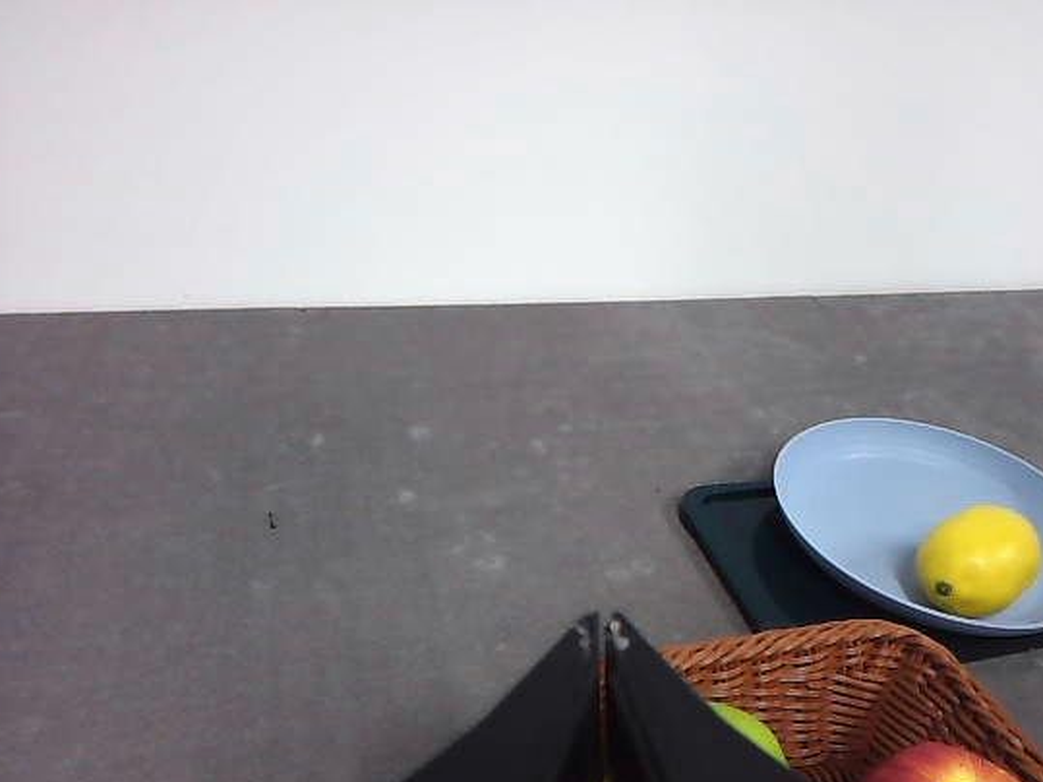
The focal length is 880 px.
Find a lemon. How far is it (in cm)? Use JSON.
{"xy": [982, 556], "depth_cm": 47.6}
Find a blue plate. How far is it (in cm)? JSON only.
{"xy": [865, 484], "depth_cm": 59.9}
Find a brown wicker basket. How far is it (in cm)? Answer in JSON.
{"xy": [848, 691], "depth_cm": 40.2}
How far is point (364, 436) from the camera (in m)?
0.596
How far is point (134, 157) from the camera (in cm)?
64.0
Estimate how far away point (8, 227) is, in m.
0.639
